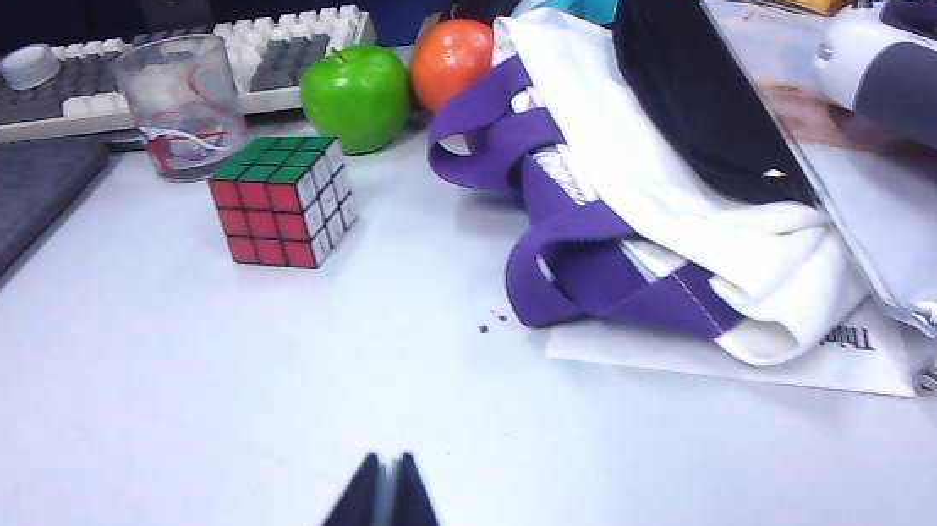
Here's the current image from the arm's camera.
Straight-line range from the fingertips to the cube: 34 cm.
